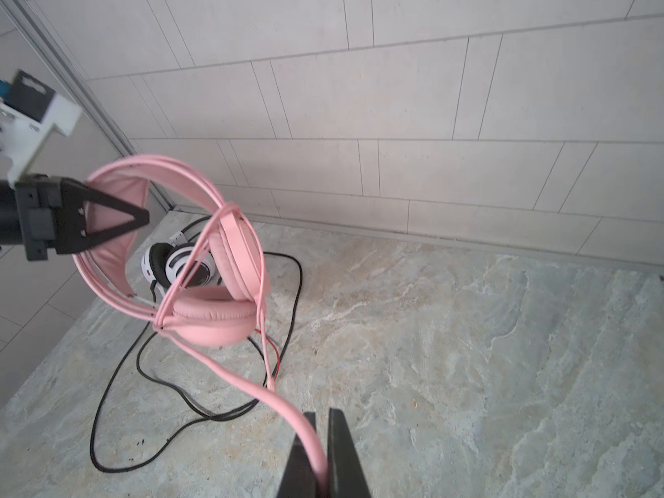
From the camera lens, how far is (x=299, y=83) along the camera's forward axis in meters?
0.492

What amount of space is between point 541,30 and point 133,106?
77.0 centimetres

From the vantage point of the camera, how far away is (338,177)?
60.7 cm

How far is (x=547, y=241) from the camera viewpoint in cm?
54.7

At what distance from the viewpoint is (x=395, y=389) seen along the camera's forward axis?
16.94 inches

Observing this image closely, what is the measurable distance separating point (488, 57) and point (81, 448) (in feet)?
2.787

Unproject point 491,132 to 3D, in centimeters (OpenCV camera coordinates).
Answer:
(24.4, -16.5, 45.0)

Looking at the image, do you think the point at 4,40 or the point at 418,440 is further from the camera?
the point at 4,40

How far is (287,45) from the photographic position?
1.497 feet

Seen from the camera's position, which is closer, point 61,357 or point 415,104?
point 415,104

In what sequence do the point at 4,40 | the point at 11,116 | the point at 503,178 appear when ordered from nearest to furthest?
the point at 11,116, the point at 503,178, the point at 4,40

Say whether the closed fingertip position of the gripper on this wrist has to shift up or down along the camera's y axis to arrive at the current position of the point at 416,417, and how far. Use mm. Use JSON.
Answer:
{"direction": "down", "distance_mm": 177}

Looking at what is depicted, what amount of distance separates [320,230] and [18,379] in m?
0.754

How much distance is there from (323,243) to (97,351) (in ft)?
1.747

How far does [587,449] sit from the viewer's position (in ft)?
1.155

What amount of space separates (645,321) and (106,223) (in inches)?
29.47

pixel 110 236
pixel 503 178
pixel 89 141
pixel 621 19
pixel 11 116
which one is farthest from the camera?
pixel 89 141

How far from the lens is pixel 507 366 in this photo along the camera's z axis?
0.426 m

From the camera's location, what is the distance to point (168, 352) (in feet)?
1.775

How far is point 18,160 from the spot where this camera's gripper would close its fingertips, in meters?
0.337

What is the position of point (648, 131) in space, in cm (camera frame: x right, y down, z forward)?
(40.6, -14.0, 38.7)

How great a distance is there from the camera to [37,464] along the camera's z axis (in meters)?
0.446

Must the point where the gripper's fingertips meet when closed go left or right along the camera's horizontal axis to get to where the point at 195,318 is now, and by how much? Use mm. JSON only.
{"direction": "left", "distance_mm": 151}

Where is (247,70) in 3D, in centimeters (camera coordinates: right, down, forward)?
(-15.0, -29.1, 50.6)

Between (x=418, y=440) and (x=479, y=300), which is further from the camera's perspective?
(x=479, y=300)

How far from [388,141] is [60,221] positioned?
0.465 metres

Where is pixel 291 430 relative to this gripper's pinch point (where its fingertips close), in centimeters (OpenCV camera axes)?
(-5.8, 20.9, 32.8)
